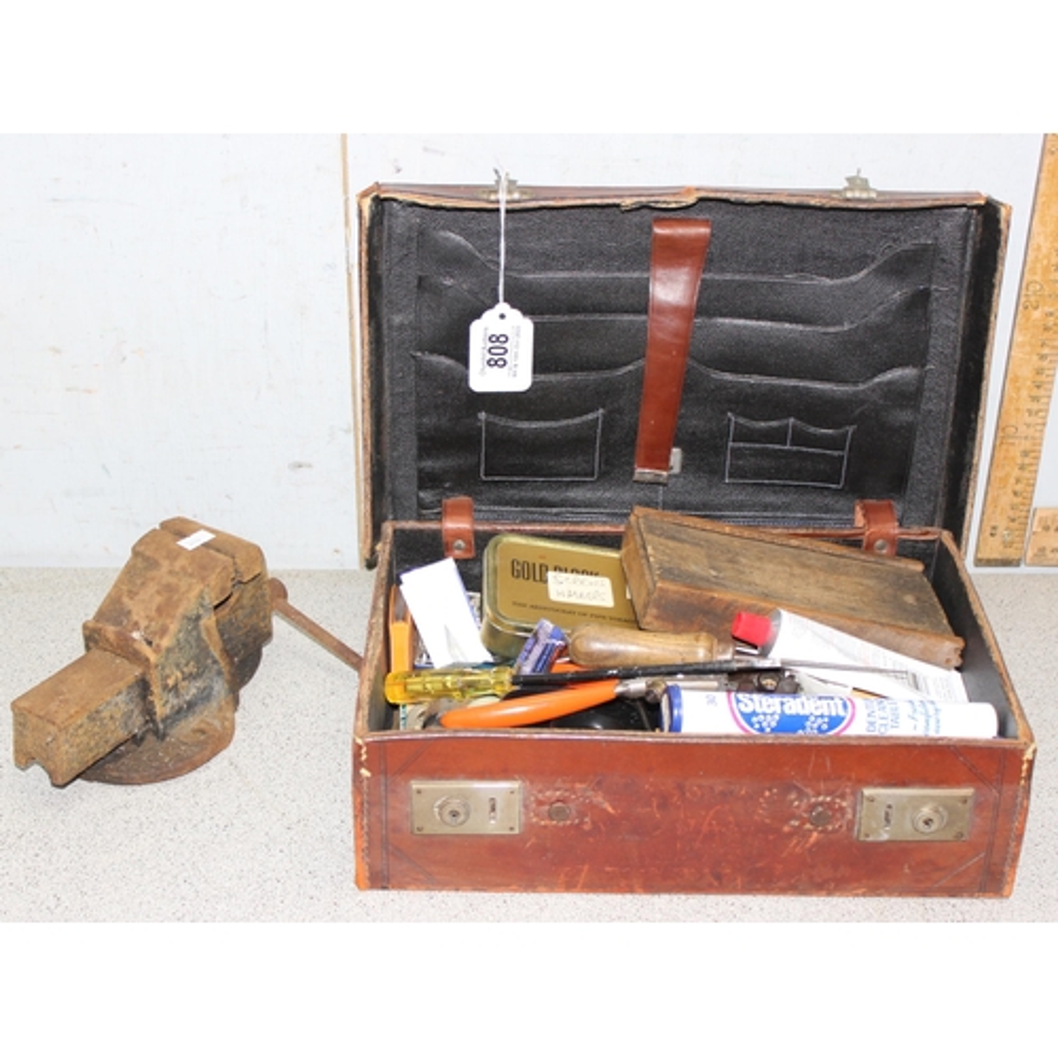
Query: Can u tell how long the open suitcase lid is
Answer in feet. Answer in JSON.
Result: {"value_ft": 1.2}
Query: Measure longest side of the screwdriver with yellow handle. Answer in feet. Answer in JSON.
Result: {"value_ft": 0.7}
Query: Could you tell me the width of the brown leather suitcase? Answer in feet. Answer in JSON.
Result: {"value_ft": 1.1}
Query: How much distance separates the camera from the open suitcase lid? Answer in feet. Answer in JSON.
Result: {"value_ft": 4.1}
